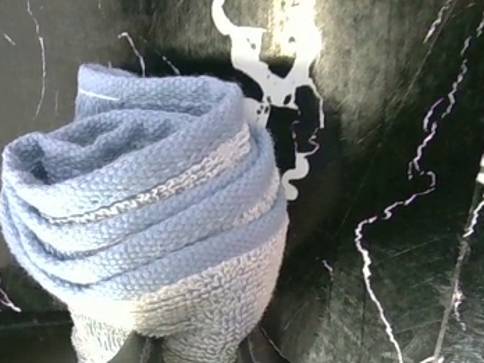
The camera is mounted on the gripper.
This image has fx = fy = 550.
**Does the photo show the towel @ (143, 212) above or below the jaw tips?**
above

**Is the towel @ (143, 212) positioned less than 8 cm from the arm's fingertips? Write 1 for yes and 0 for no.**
1

